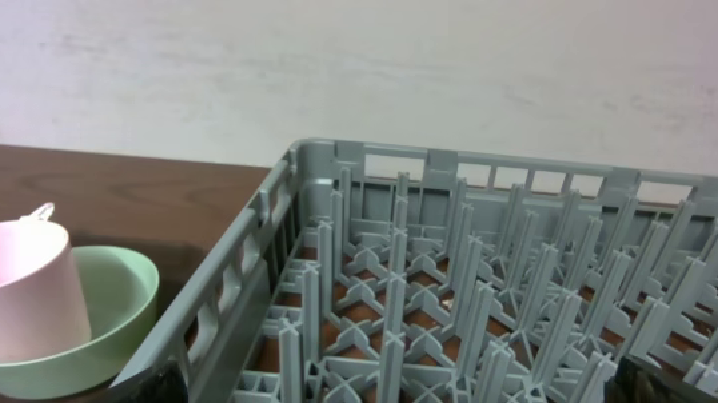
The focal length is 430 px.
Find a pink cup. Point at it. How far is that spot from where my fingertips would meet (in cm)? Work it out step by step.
Where the fingertips would meet: pixel (388, 397), depth ≈ 9.5 cm
Pink cup: pixel (27, 314), depth ≈ 23.8 cm
Ahead = object depth - fingertip depth = 23.8 - 9.5 = 14.3 cm
Right of the fingertips ≈ -20.1 cm
Down from the fingertips ≈ 0.7 cm
Total distance = √(ahead² + right² + down²) = √(14.3² + (-20.1)² + 0.7²) = 24.7 cm
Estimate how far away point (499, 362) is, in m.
0.225
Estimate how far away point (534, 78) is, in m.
0.544
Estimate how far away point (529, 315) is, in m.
0.345
